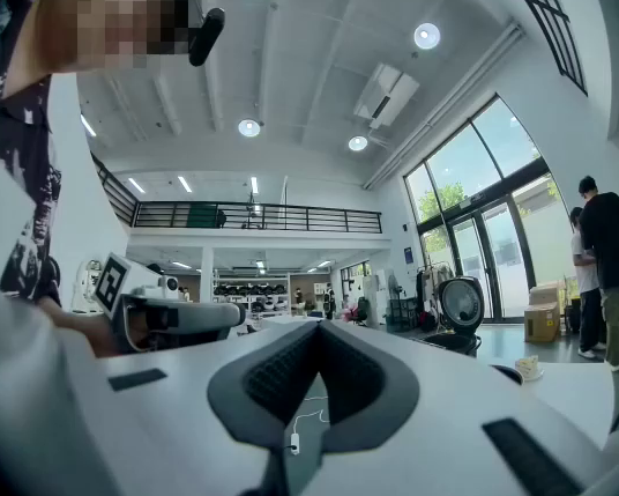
[request] Can you see whether the spot at pixel 462,142 or the spot at pixel 425,174 is farther from the camera?
[reply] spot at pixel 425,174
[request] what is distance of the spot at pixel 465,118 to the camera
[m]
[reply] 2.47
[request] Is the spot at pixel 226,104 nearer than 1.6 m to the camera or not? Return a boolean.
[reply] False
[request] Work out how far the spot at pixel 416,168 is from the camera's viewpoint. [m]
[reply] 4.40
[request] Roughly how far is the spot at pixel 425,174 from the spot at pixel 226,104 in the actual scene, in m?
[reply] 6.06
[request] Find the depth of the spot at pixel 255,235. [m]
[reply] 4.41
